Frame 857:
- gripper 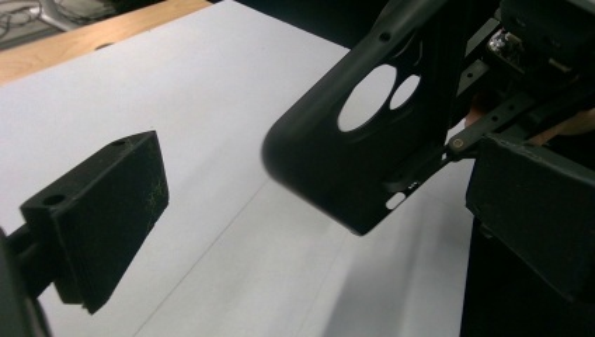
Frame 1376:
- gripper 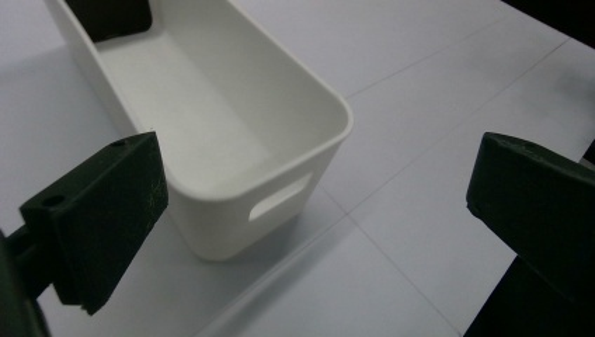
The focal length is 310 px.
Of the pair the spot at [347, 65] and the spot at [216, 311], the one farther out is the spot at [347, 65].
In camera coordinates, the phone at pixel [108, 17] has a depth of 11.0 in.
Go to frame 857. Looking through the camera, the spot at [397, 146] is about 6.2 in away.
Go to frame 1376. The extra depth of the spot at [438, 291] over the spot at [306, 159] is 2.8 in.
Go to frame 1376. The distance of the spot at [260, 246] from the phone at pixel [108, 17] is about 10.1 in.
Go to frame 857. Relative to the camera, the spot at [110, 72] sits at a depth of 14.7 in.
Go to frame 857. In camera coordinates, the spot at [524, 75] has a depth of 6.7 in.
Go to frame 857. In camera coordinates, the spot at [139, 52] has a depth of 16.3 in.
